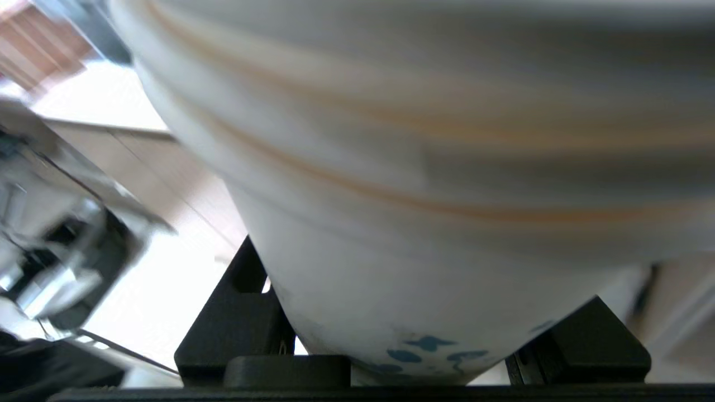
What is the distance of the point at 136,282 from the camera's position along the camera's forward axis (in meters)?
1.729

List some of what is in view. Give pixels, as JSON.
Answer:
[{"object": "cup", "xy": [391, 195]}]

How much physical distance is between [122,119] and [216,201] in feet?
0.973

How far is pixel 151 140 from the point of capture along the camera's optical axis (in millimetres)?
847

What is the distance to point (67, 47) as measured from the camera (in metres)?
1.159

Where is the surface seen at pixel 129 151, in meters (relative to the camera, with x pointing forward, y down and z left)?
(0.978, -0.134, 0.618)

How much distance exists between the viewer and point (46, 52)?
1126 millimetres

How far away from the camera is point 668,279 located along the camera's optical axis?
0.602 meters

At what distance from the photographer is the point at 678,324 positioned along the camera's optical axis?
0.557 m

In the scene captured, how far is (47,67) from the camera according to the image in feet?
3.743

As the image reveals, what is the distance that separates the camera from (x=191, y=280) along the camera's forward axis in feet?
5.451

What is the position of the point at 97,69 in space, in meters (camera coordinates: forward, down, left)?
(1.174, -0.426, 0.846)
